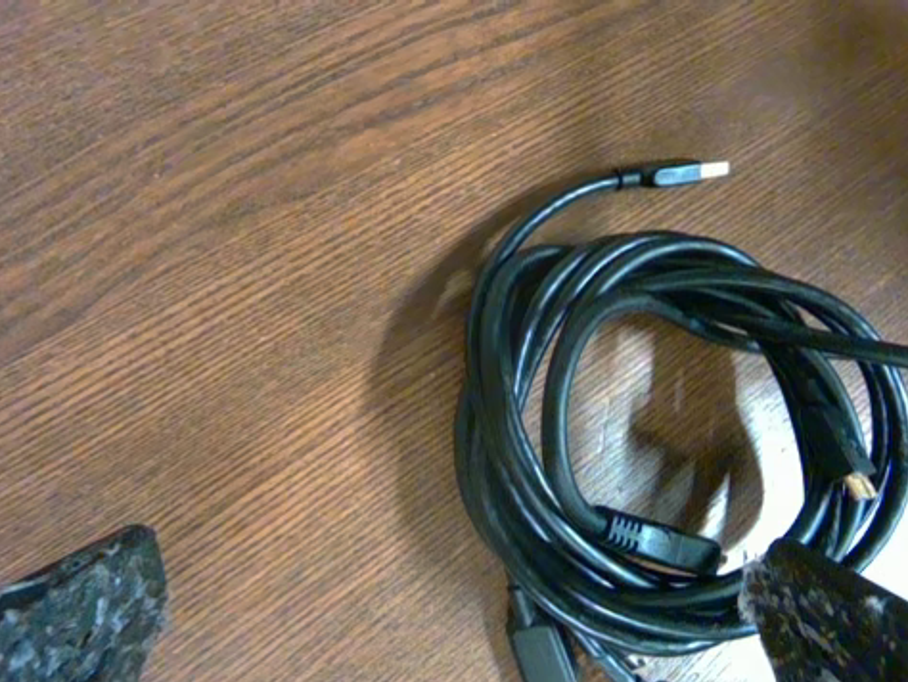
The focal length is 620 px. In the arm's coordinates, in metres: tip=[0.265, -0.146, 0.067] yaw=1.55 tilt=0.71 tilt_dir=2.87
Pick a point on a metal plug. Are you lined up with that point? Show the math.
Metal plug: at (684, 173)
Going straight down, the gripper lands at: (406, 531)
Error right in the image ≈ 0.086 m
Error up in the image ≈ 0.113 m
Image right, in the arm's axes = (cos(yaw), sin(yaw)) = (cos(1.55), sin(1.55)) = (0.021, 1.000)
Image up, in the arm's axes = (-sin(yaw), cos(yaw)) = (-1.000, 0.021)
Move = error right × image right + error up × image up = 0.086 × (0.021, 1.000) + 0.113 × (-1.000, 0.021) = (-0.111, 0.088) m
Target = tip + move = (0.265, -0.146) + (-0.111, 0.088) = (0.154, -0.058) m
Distance to move = √((-0.111)² + 0.088²) = 0.142 m
Lined up (within 0.02 m)? 0.142 ≥ 0.02, so no
